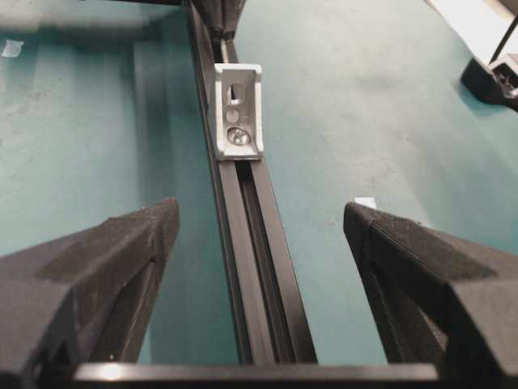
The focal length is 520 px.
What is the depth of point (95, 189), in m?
0.23
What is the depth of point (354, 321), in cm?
20.9
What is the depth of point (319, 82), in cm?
32.4
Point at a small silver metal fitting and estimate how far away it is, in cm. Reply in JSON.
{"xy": [235, 109], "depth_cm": 21.3}
